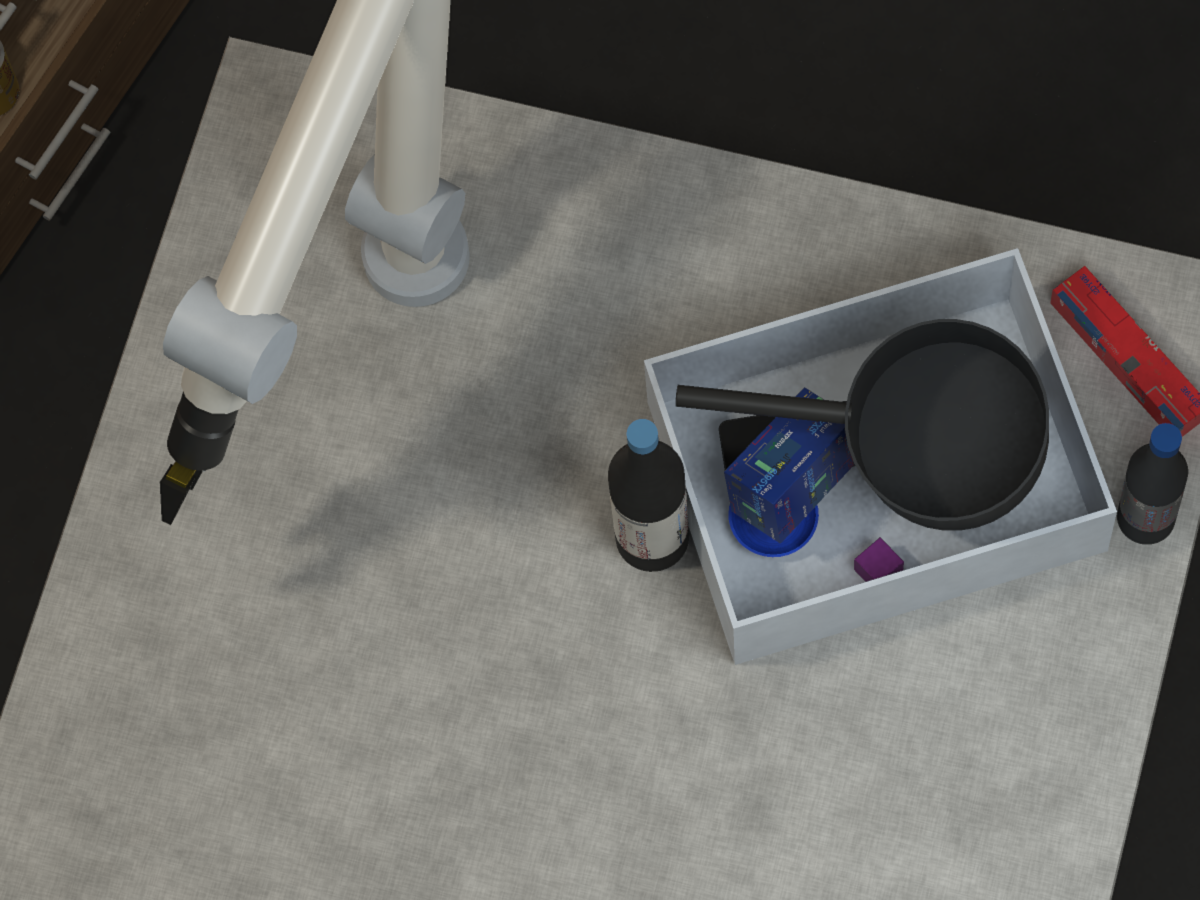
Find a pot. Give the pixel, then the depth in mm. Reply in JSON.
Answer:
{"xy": [929, 422], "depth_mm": 3985}

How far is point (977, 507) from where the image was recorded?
3.968 metres

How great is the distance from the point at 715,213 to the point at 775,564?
0.399 meters

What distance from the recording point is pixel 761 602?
4041 millimetres

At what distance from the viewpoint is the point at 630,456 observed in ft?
12.563

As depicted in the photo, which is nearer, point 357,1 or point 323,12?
point 357,1

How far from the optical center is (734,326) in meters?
4.152

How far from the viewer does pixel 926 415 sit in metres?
3.987

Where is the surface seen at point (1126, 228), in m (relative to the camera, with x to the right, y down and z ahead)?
(0.668, -0.281, 5.019)

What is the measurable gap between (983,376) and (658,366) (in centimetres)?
32.9

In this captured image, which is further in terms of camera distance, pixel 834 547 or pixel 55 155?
pixel 55 155

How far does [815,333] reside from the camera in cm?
407.1

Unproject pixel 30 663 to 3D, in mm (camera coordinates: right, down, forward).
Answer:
(-584, 219, 4056)

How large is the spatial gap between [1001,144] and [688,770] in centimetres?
136.5

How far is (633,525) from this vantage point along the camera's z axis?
393.6cm

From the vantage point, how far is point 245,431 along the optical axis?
413.5 centimetres

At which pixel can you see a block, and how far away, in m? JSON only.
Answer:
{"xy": [877, 561], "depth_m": 4.013}

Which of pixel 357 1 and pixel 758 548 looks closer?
pixel 357 1

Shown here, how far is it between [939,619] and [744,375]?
0.330 meters
